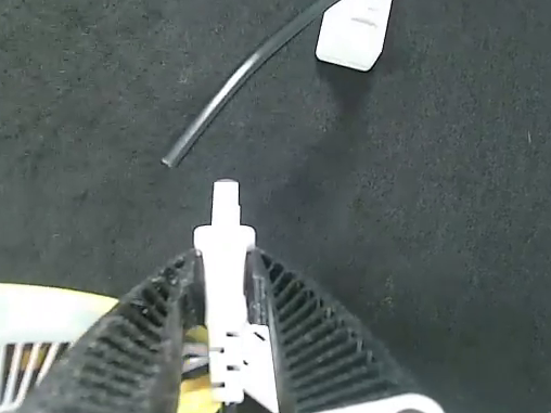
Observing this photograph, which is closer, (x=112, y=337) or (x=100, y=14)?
(x=112, y=337)

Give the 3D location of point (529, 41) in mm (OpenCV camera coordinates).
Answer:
(128, -83, 252)

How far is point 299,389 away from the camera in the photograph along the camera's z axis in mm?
85

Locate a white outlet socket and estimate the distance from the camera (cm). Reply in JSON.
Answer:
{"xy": [357, 24], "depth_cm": 20.7}

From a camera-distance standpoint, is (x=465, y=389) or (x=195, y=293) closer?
(x=195, y=293)

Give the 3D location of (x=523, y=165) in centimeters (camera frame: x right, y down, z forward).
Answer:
(12.1, -2.0, 24.4)

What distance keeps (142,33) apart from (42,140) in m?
0.066

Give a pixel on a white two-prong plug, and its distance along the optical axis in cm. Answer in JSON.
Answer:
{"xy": [226, 214], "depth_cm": 13.2}

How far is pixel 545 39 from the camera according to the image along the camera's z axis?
0.832 feet

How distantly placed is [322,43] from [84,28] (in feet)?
0.355

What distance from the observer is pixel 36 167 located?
209 millimetres

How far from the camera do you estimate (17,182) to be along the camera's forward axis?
0.207m

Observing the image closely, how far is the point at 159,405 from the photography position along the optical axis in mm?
86

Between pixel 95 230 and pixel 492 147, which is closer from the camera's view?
pixel 95 230

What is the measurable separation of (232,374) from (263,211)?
0.358 feet

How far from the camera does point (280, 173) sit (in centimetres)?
22.6

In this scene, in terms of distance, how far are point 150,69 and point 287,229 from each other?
0.315 feet

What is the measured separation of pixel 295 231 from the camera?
22.5 cm

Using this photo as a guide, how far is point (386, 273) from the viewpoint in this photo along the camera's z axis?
22.9 cm
